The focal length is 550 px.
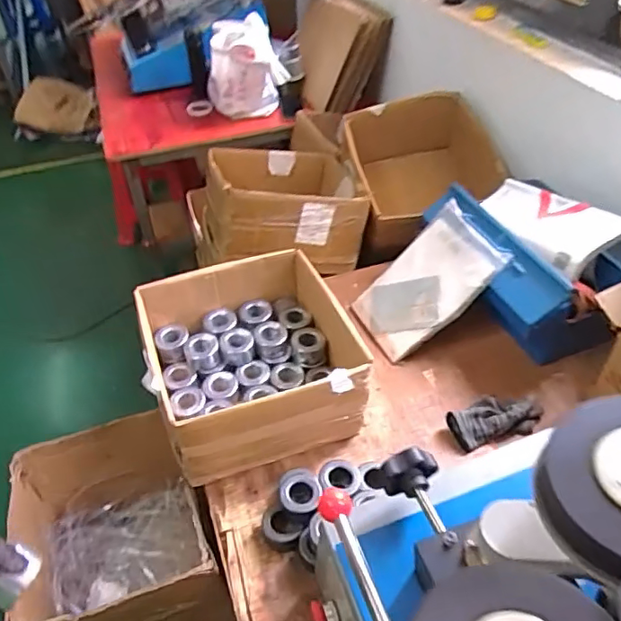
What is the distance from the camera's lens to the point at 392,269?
44.35 inches

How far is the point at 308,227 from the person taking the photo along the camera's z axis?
116.6 cm

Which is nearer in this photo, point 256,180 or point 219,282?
point 219,282

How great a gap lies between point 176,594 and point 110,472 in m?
0.316

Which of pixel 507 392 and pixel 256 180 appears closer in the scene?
pixel 507 392

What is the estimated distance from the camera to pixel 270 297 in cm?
105.6

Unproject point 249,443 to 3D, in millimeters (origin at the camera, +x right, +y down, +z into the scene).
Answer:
(-91, 198, 804)

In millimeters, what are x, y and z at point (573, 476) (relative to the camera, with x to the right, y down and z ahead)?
(189, 120, 401)

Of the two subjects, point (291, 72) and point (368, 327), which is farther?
point (291, 72)

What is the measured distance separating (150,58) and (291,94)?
0.504 metres

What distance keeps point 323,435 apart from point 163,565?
39.5 cm

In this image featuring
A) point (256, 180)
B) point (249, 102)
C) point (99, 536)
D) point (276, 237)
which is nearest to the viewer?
point (99, 536)

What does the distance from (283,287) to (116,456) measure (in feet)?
1.462

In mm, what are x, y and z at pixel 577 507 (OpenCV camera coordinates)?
(185, 137, 387)

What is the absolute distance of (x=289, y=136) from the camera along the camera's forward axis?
174.1 centimetres

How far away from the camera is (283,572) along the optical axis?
755 mm

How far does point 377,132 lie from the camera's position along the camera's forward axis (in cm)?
143.6

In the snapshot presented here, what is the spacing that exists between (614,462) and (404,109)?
1163mm

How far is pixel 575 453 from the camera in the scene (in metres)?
0.410

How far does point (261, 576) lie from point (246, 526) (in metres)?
0.081

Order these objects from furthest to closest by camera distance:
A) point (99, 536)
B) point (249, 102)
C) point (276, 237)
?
point (249, 102) > point (276, 237) > point (99, 536)

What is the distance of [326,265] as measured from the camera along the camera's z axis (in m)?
1.241

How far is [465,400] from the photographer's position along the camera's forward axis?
0.984m
